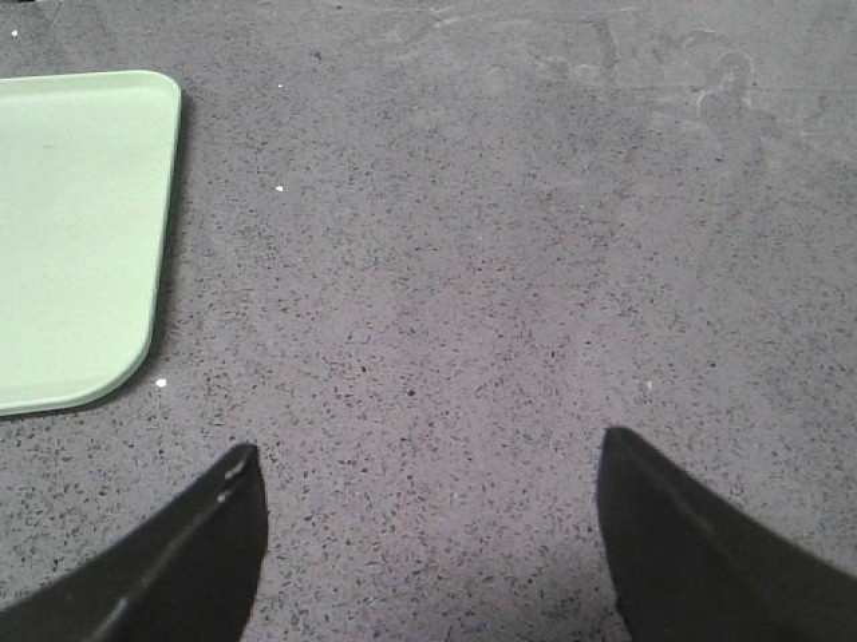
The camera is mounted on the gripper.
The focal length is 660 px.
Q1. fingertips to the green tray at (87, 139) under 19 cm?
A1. no

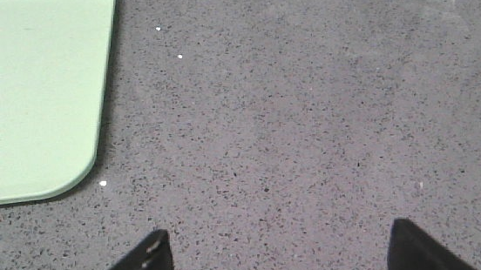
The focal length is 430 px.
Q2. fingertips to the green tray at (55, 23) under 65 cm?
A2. yes

